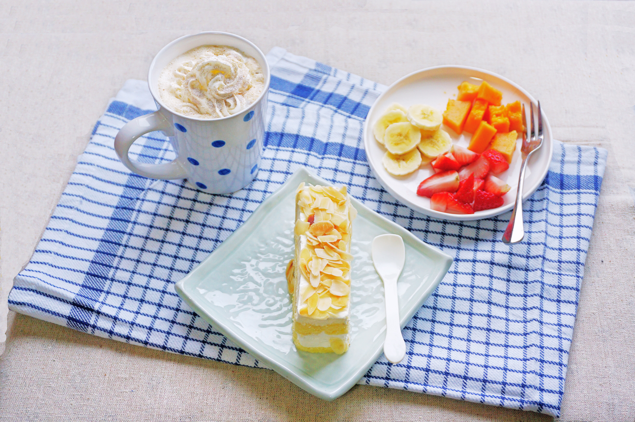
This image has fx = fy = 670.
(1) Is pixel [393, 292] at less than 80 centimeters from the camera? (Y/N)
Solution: Y
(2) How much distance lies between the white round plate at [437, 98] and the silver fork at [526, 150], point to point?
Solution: approximately 10.2 centimeters
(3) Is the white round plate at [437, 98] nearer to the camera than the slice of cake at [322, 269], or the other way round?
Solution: the slice of cake
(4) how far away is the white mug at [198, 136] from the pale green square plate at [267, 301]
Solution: approximately 13.7 centimeters
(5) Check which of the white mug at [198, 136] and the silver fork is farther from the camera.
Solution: the silver fork
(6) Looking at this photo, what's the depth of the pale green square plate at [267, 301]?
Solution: approximately 52.4 centimeters
